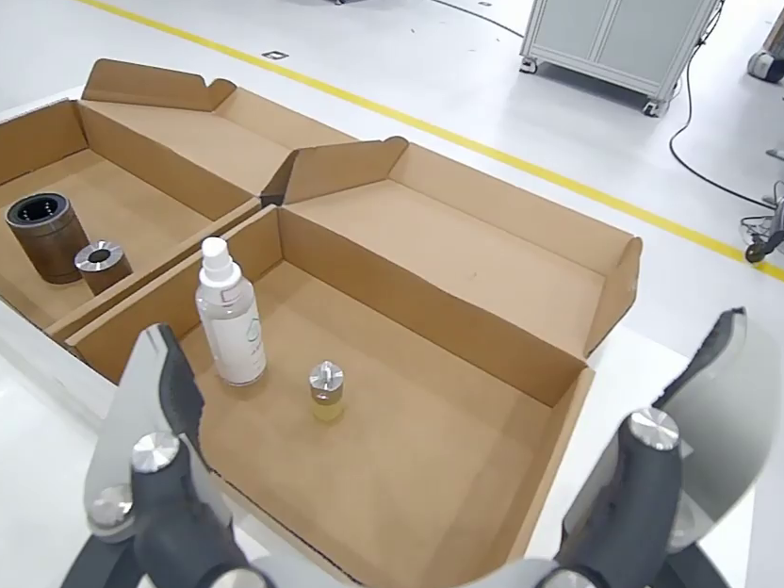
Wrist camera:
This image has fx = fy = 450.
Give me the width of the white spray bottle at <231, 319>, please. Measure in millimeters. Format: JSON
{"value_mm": 40}
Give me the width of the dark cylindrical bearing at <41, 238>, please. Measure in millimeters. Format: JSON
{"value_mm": 53}
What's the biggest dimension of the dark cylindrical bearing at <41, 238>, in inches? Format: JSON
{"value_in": 3.4}
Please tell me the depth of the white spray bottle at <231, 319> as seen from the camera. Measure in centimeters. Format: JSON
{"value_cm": 31.9}
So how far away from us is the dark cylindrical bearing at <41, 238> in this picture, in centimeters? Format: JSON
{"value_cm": 38.4}
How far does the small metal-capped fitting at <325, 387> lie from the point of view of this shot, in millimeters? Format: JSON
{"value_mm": 337}
